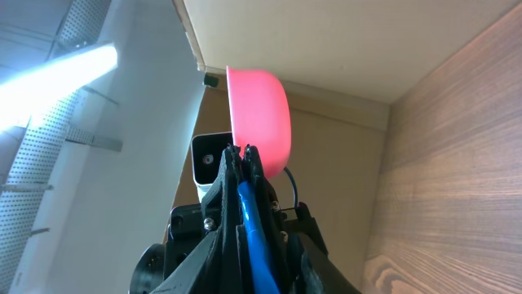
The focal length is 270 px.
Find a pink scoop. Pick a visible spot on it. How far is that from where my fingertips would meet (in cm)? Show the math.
Where the fingertips would meet: pixel (257, 243), depth ≈ 9.5 cm
Pink scoop: pixel (259, 113), depth ≈ 14.5 cm
Ahead = object depth − fingertip depth = 14.5 − 9.5 = 5.0 cm
Right of the fingertips ≈ 0.1 cm
Down from the fingertips ≈ -5.3 cm
Distance = √(ahead² + right² + down²) = √(5.0² + 0.1² + (-5.3)²) = 7.3 cm
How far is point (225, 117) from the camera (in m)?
1.061
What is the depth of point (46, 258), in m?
2.384
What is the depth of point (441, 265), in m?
0.545
